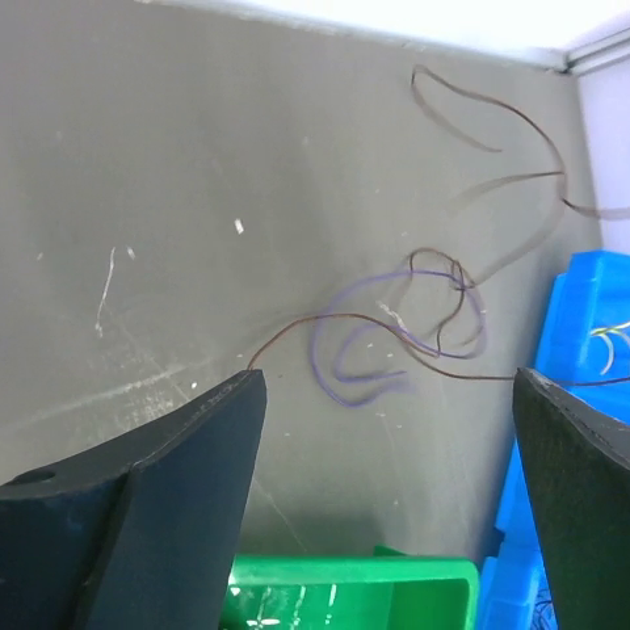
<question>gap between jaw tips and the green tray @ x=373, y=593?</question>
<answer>25.6 centimetres.</answer>
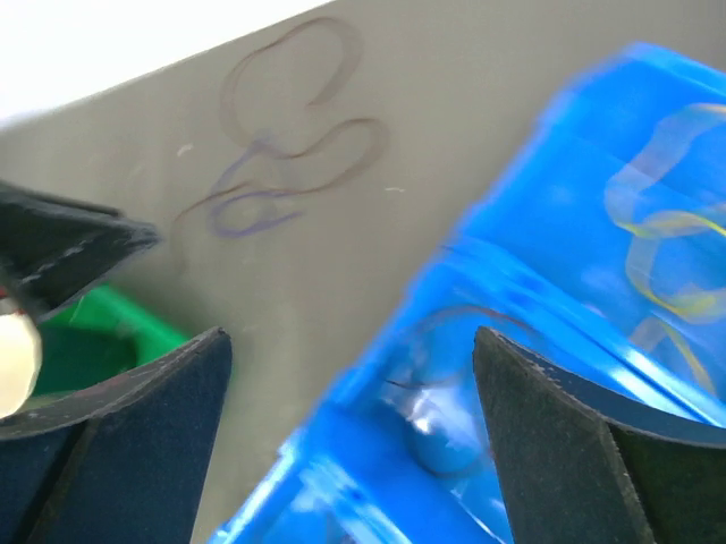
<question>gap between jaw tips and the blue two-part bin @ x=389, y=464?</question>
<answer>19.0 centimetres.</answer>
